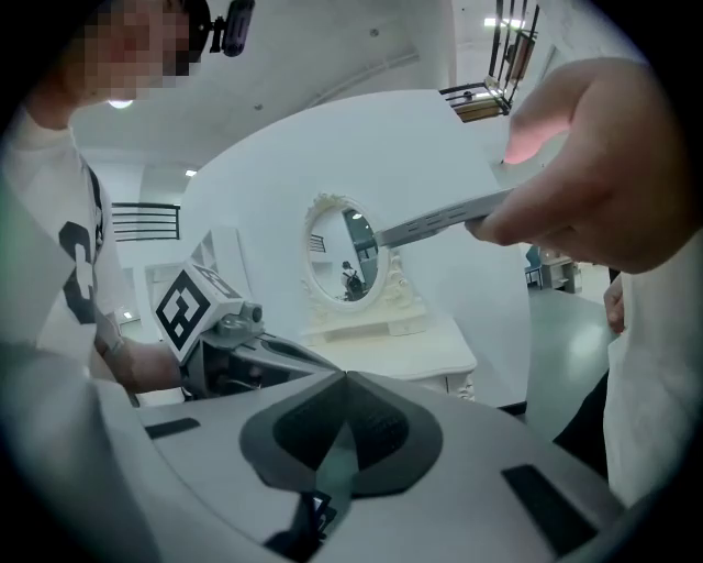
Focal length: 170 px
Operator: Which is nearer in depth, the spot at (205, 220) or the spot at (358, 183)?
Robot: The spot at (358, 183).
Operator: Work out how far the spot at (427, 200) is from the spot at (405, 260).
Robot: 320 mm.
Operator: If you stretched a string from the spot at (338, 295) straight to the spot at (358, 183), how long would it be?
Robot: 667 mm.
